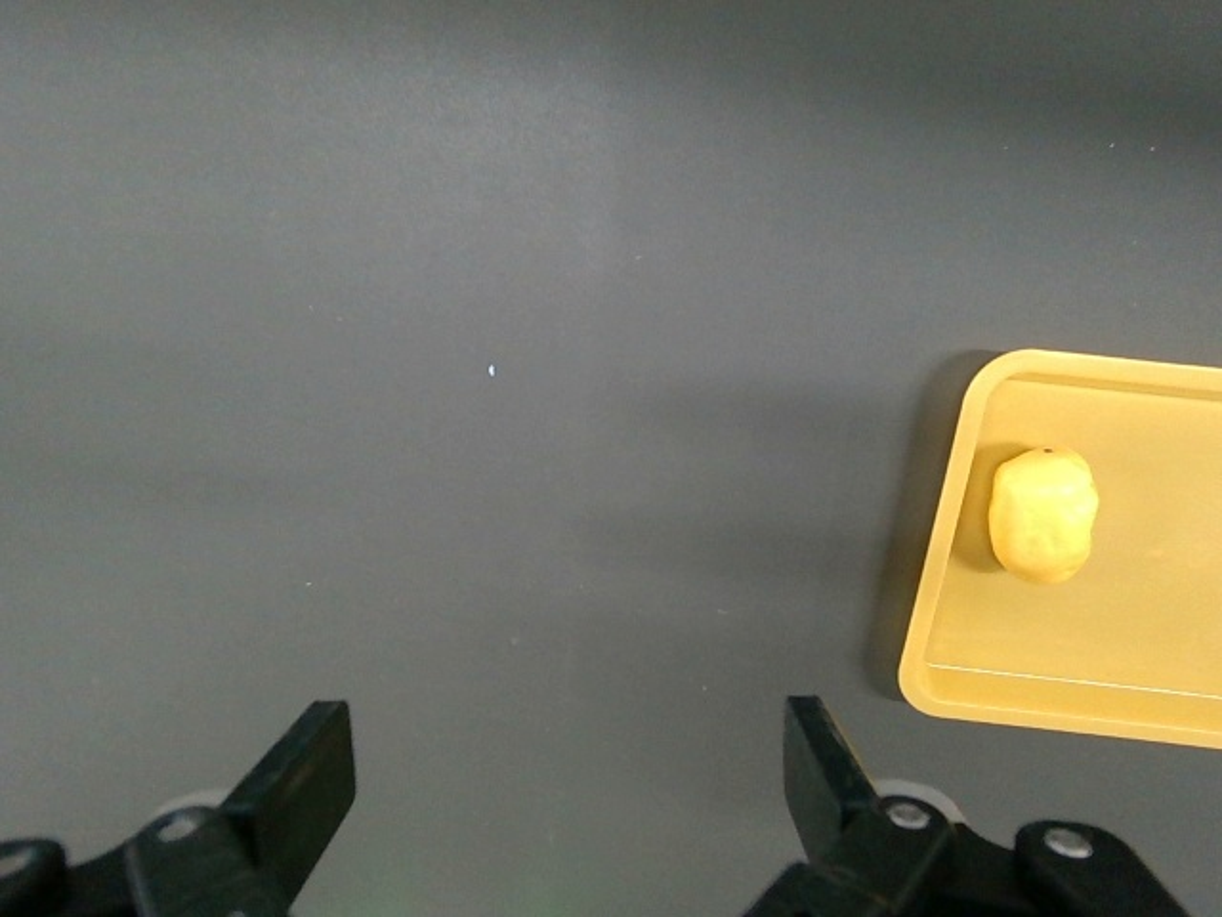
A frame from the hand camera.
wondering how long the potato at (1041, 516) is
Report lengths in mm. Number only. 84
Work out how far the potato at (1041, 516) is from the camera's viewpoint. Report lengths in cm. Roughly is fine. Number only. 45
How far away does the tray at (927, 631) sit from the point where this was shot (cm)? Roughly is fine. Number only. 51
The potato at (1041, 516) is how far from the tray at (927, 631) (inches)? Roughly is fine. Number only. 4
